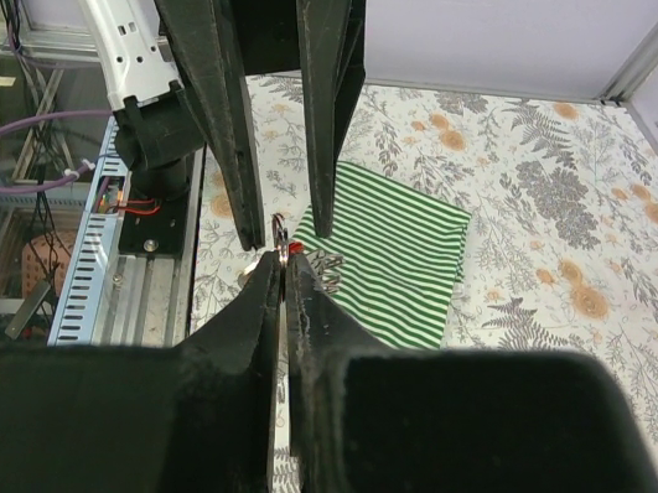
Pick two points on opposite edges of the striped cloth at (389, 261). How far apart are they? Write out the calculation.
Actual size ≈ 18.8 cm
Edges: (300, 224), (453, 288)
Apparent size = √((453 − 300)² + (288 − 224)²) = 166 px
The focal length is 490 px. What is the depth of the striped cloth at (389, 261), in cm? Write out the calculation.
Depth = focal length × actual size ÷ apparent size = 490 × 18.8 ÷ 166 = 55.5 cm
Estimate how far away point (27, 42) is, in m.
0.731
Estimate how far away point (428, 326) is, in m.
0.518
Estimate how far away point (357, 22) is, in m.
0.167
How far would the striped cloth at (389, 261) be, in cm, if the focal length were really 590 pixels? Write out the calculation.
Depth = focal length × actual size ÷ apparent size = 590 × 18.8 ÷ 166 = 66.8 cm
